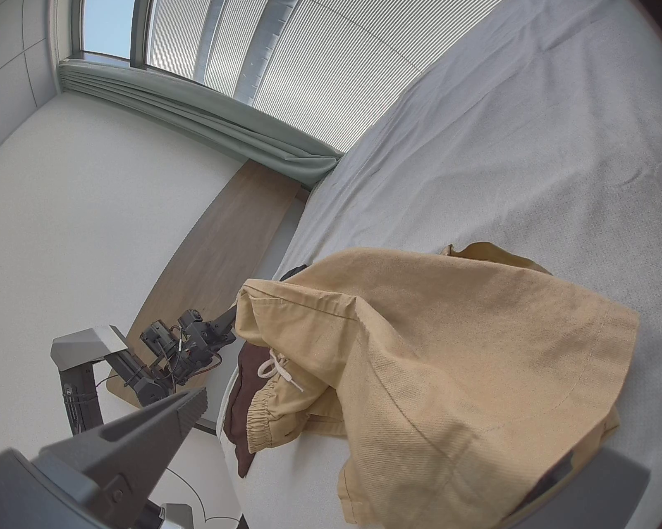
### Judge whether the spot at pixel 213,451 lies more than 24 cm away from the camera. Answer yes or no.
yes

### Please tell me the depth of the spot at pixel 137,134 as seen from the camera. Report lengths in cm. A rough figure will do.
96 cm

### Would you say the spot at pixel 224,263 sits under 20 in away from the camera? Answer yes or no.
no

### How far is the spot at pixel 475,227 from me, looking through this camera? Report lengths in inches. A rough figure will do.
8 in

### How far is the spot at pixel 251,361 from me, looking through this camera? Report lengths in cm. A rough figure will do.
46 cm

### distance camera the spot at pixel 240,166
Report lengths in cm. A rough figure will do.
127 cm

